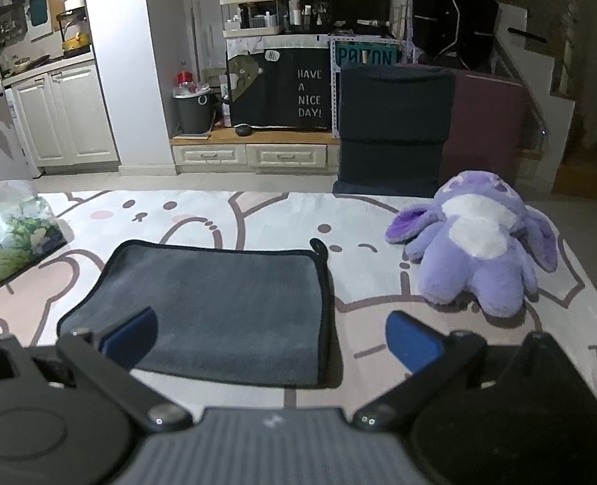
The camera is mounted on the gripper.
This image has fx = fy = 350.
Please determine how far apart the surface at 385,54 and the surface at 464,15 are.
Roughly 51 cm
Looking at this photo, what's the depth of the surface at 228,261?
Roughly 45 cm
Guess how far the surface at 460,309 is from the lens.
Roughly 39 cm
